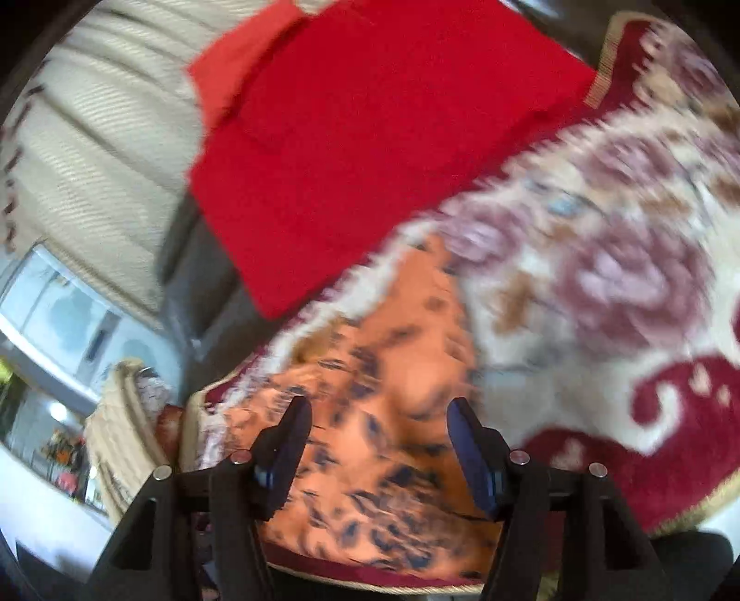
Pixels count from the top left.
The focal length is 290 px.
How much farther into the scene does pixel (588, 380) lie than pixel (518, 479)?

Something like 7.4 cm.

Work out how far pixel (222, 214) is from the camera's viewpoint.

Depth: 59.0 cm.

Camera-to-pixel (147, 280) range?

97.3 cm from the camera.

Kindly provide the distance between pixel (418, 226) and pixel (514, 119).

About 25.5 cm apart.

So which is further, pixel (514, 119) or pixel (531, 407)?

Looks like pixel (514, 119).

